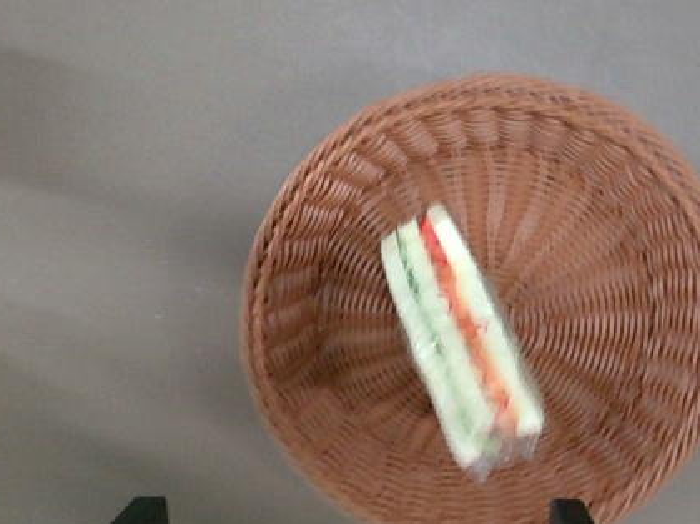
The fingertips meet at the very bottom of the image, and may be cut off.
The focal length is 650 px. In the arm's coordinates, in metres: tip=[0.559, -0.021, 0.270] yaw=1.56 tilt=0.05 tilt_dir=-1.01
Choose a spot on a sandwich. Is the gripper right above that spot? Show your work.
Sandwich: pixel (463, 340)
Where the gripper would land: (403, 326)
Offset right in the image ~ 0.032 m
Offset up in the image ~ -0.003 m
Image right, in the arm's axes = (cos(yaw), sin(yaw)) = (cos(1.56), sin(1.56)) = (0.011, 1.000)
Image up, in the arm's axes = (-sin(yaw), cos(yaw)) = (-1.000, 0.011)
Move = offset right * image right + offset up * image up = 0.032 * (0.011, 1.000) + (-0.003) * (-1.000, 0.011) = (0.003, 0.032) m
Target = tip + move = (0.559, -0.021) + (0.003, 0.032) = (0.562, 0.011) m
Distance to move = sqrt(0.003**2 + 0.032**2) = 0.032 m
Lined up (within 0.02 m)? 0.032 >= 0.02, so no
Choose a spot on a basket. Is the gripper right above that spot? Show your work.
Basket: pixel (607, 228)
Where the gripper would land: (403, 326)
Offset right in the image ~ 0.125 m
Offset up in the image ~ 0.048 m
Image right, in the arm's axes = (cos(yaw), sin(yaw)) = (cos(1.56), sin(1.56)) = (0.011, 1.000)
Image up, in the arm's axes = (-sin(yaw), cos(yaw)) = (-1.000, 0.011)
Move = offset right * image right + offset up * image up = 0.125 * (0.011, 1.000) + 0.048 * (-1.000, 0.011) = (-0.047, 0.126) m
Target = tip + move = (0.559, -0.021) + (-0.047, 0.126) = (0.512, 0.105) m
Distance to move = sqrt((-0.047)**2 + 0.126**2) = 0.134 m
Lined up (within 0.02 m)? 0.134 >= 0.02, so no
